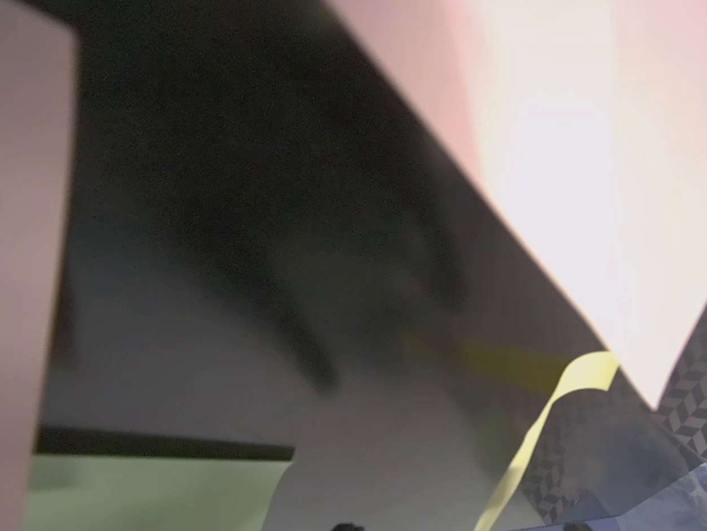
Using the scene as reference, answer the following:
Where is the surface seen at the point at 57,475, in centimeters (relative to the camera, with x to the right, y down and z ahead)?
(-5.8, 4.0, 8.6)

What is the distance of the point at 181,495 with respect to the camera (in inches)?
3.92

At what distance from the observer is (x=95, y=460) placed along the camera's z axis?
0.089 metres

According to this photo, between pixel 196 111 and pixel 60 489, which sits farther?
pixel 60 489

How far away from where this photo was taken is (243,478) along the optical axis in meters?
0.105

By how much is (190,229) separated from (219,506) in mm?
78

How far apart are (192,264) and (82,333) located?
22 mm

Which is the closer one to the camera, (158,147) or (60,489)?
(158,147)

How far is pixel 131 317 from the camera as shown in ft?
0.236

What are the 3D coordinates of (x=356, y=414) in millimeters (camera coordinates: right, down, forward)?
(2, 39, 103)

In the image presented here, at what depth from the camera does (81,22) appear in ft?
0.161

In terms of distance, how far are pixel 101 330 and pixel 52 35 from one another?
41mm

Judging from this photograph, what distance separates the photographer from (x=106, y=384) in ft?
0.260

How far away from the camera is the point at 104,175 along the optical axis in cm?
5.8

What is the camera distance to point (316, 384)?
9.2cm
